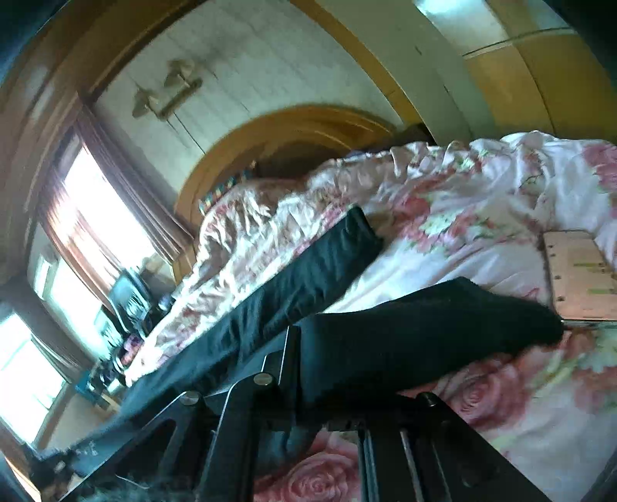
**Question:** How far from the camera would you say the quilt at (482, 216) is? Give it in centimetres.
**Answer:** Maybe 19.0 centimetres.

